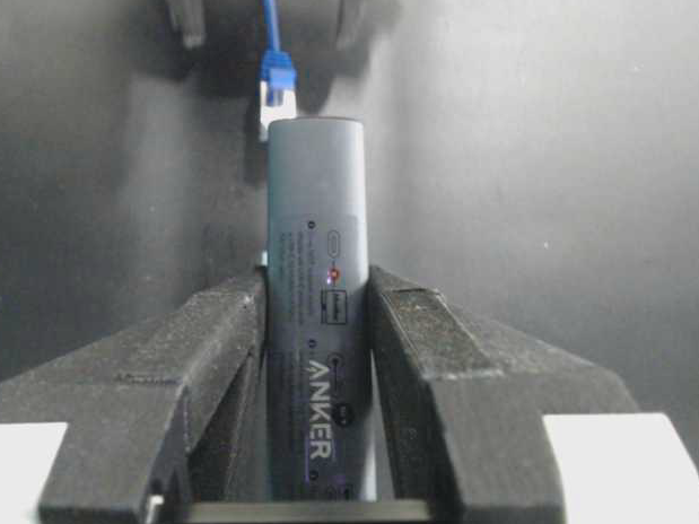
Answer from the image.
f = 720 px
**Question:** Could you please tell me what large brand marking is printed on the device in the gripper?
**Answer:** The word "ANKER"

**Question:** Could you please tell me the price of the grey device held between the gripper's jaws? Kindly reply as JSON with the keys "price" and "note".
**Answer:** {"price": null, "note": "The price can't be determined from the photo."}

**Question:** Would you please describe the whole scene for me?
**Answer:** A dark gripper is holding a grey, rounded device covered with a printed label above a dark, plain surface. Behind the device, a blue cable with a clear-tipped connector is visible near the top of the view.

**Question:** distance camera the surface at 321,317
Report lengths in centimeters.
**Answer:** 14.8

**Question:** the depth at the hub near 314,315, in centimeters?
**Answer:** 14.8

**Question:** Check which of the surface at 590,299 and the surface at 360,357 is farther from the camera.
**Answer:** surface at 590,299

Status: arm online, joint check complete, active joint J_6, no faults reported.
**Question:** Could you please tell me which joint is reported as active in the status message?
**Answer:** The active joint is J_6.

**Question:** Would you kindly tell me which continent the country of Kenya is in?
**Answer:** Kenya is in Africa.

